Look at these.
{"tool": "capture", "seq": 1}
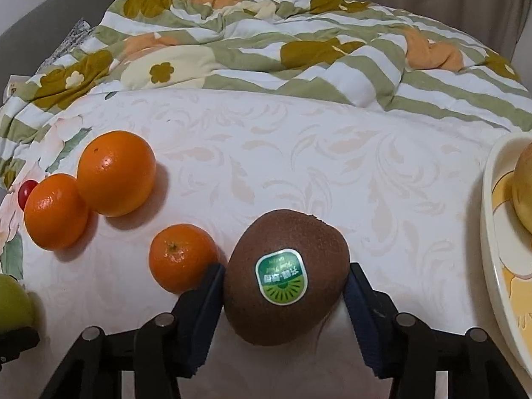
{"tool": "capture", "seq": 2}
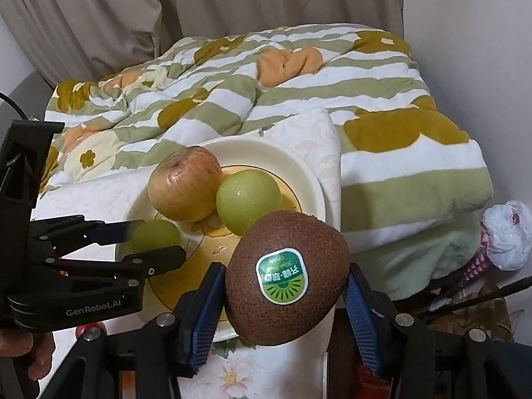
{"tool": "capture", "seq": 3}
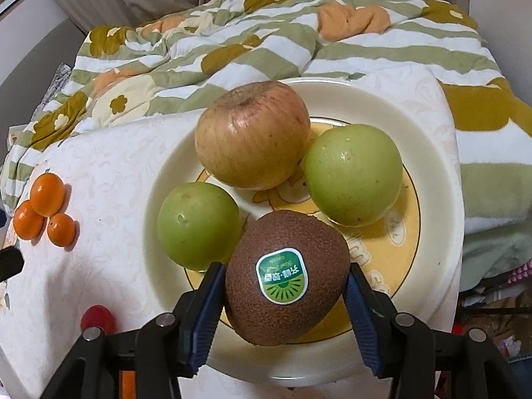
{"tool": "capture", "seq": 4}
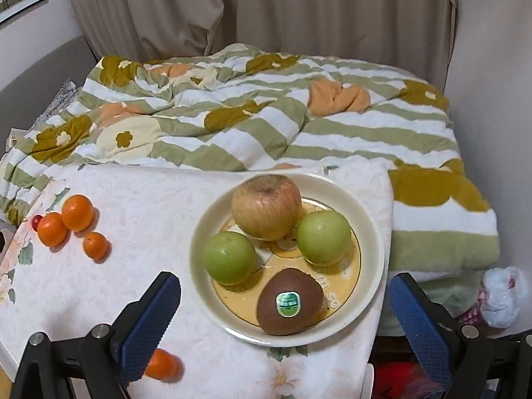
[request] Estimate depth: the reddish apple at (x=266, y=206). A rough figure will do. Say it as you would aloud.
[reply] twenty-four centimetres
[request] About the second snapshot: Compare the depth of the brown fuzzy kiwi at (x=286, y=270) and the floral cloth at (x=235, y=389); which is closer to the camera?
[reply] the brown fuzzy kiwi
